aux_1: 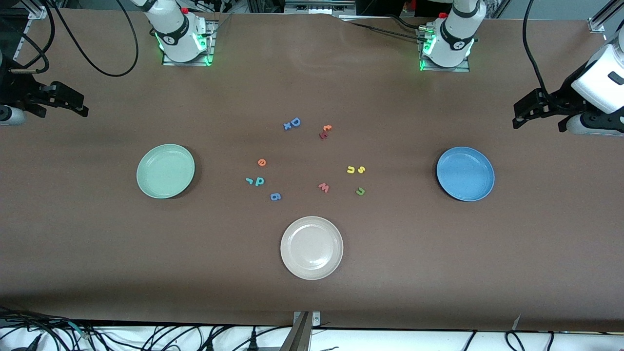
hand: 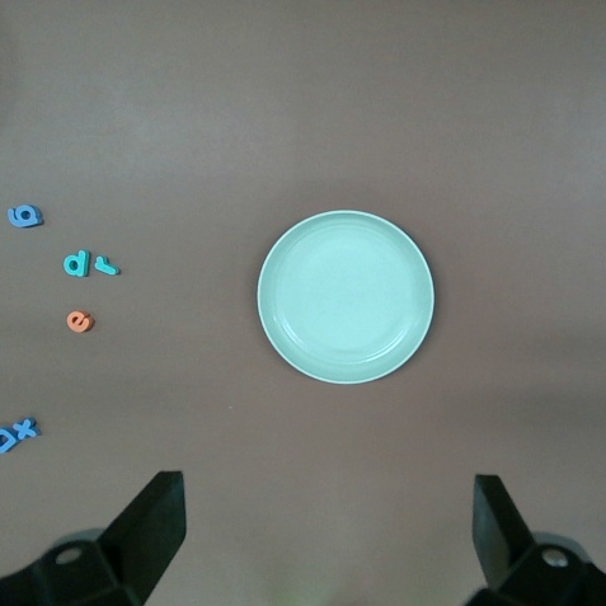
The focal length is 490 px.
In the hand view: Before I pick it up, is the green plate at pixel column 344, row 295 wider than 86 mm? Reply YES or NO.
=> YES
